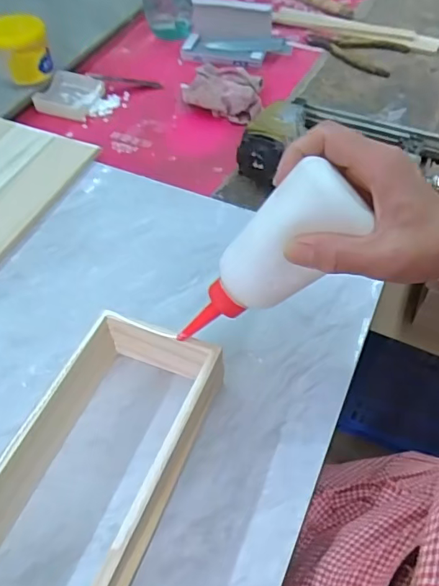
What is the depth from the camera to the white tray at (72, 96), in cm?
66.7
